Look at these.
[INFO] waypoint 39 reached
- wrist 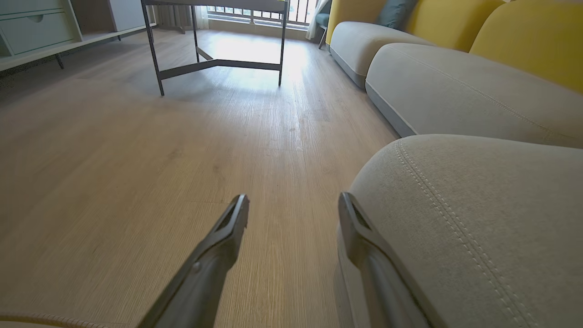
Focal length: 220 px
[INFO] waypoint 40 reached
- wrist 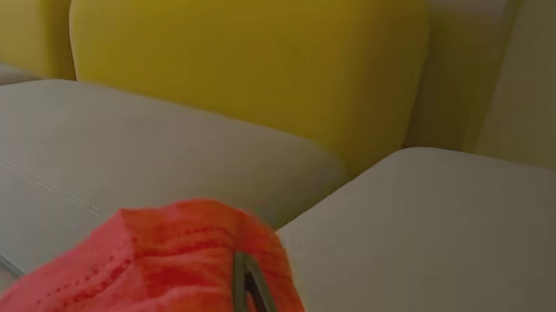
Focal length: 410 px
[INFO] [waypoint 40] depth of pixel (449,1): 107.6 cm
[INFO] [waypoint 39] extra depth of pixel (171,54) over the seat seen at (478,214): 164.0 cm
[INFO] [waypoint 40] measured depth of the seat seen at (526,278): 44.1 cm
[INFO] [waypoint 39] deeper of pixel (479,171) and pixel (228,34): pixel (228,34)
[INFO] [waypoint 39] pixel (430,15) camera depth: 167.0 cm
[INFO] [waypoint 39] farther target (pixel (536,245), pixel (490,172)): pixel (490,172)
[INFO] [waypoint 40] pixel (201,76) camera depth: 112.4 cm
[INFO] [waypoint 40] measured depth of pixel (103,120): 86.6 cm
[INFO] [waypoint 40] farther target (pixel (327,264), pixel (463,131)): pixel (463,131)
